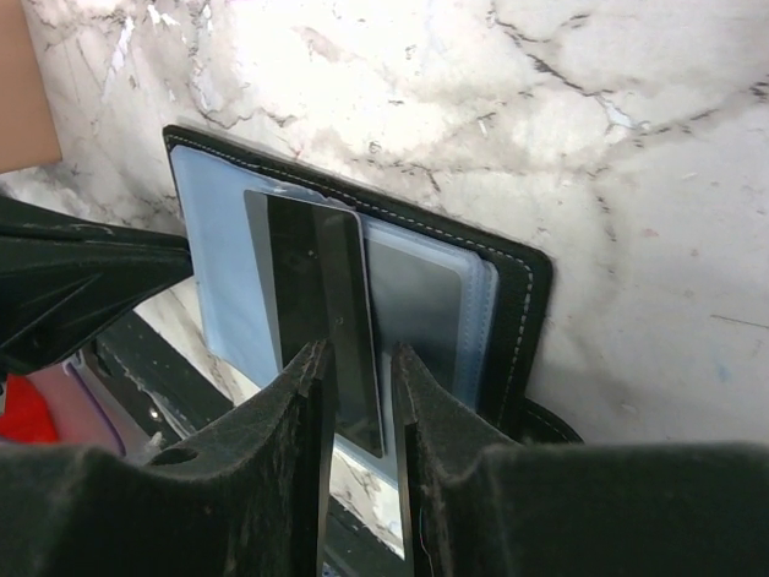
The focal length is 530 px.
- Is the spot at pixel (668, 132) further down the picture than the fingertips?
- no
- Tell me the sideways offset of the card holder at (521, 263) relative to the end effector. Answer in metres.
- 0.036 m to the right
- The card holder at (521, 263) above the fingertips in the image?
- yes
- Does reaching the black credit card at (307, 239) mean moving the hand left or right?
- left
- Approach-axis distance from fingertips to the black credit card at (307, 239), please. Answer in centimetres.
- 3.2 cm
